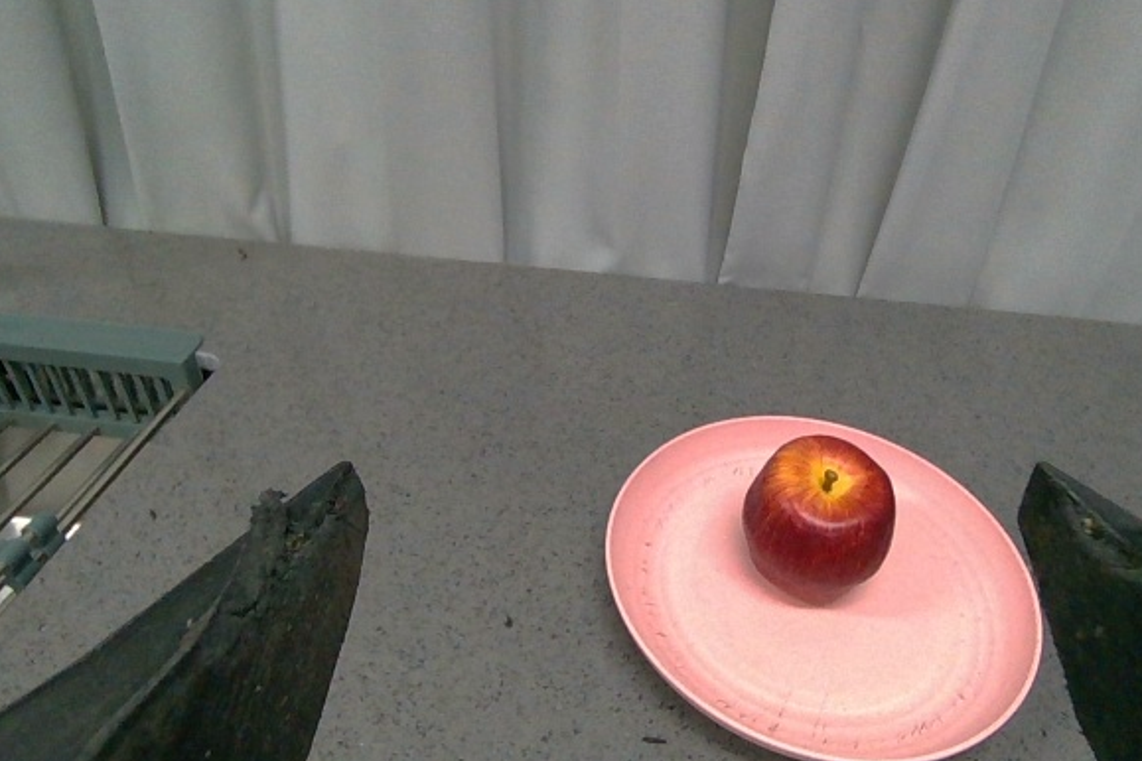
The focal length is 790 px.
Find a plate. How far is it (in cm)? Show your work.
Position in the image: (772, 647)
Edge pixels: (619, 491), (1027, 694)
Size in the image = sqrt((1027 - 619)^2 + (694 - 491)^2) = 456 px
Actual size: about 22.4 cm
Depth = focal length * actual size / size in the image = 790 * 22.4 / 456 = 38.8 cm
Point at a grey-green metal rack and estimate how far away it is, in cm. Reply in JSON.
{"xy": [62, 395], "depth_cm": 63.5}
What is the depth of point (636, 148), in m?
0.672
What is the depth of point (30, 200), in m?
0.781
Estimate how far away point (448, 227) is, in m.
0.742
